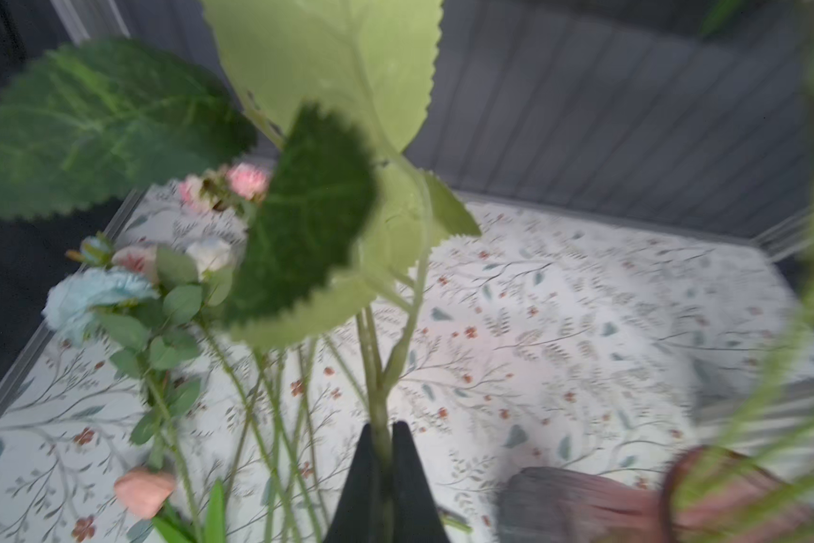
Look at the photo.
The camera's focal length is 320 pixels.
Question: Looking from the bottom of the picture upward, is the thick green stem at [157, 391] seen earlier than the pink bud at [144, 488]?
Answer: No

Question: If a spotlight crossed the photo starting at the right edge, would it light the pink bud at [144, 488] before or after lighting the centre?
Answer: After

